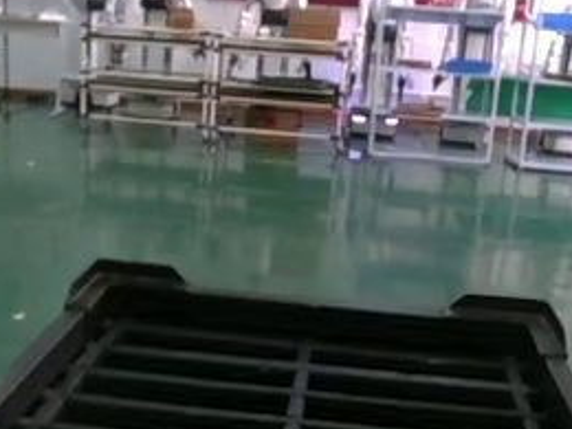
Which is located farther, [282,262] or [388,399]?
[282,262]

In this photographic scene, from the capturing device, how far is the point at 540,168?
5.928m

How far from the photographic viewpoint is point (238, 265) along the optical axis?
360.2cm

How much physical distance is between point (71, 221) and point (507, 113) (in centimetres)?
313.5

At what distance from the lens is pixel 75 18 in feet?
20.377

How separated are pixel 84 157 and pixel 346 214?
5.919 ft

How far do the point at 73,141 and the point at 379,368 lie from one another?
212.92 inches

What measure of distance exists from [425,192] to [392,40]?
1.298 meters

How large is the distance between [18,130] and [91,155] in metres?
0.839

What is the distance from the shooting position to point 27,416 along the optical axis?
46.9cm

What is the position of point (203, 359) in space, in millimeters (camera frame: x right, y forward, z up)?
(-54, 555, -95)

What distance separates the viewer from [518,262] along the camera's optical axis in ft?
13.056

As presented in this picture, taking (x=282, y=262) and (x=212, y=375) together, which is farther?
(x=282, y=262)

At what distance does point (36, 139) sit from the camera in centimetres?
575.2

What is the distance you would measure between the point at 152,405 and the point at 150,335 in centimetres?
10.9

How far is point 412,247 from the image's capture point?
159.60 inches

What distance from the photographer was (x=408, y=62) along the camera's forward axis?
19.600 feet

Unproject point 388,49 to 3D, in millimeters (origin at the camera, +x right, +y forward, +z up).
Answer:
(680, 5896, 1099)

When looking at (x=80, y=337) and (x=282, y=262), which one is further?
(x=282, y=262)

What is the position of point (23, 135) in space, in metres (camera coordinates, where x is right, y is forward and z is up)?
(-1.801, 5.893, 0.538)

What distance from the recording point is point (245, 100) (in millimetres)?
5857
